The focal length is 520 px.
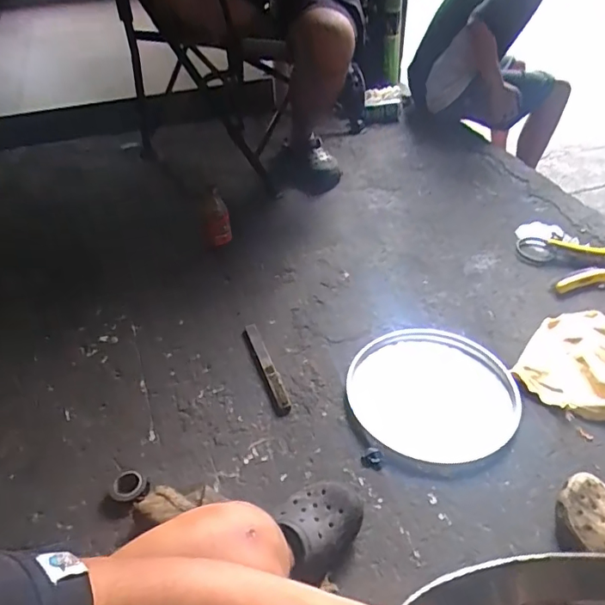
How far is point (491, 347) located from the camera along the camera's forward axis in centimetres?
104.4

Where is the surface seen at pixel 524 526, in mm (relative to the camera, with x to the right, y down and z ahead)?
(330, 332, 768)

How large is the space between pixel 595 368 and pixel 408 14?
170.6 cm

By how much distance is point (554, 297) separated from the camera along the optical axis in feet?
3.79

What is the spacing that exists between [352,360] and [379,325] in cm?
12.5

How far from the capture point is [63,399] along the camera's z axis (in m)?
0.98

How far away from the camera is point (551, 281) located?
1.20 m

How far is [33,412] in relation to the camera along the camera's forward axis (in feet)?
3.16

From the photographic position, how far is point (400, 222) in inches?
55.06

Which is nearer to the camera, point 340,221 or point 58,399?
point 58,399

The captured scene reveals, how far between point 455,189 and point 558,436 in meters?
0.87

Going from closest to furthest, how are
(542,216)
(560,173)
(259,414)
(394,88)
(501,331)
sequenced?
(259,414), (501,331), (542,216), (394,88), (560,173)

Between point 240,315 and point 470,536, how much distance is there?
62.8 cm

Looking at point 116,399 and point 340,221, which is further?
point 340,221

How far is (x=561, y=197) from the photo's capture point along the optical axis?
1.47m

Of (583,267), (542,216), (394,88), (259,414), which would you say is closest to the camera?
(259,414)

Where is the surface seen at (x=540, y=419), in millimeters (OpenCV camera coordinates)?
(425, 209, 921)

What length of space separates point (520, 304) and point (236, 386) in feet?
2.14

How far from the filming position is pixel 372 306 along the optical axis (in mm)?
1193

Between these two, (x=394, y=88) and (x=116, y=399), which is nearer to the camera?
(x=116, y=399)

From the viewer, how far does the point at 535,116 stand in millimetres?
1814

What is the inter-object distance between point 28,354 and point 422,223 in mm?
1009

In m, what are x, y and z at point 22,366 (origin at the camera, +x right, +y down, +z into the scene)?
(-0.577, 0.132, 1.067)
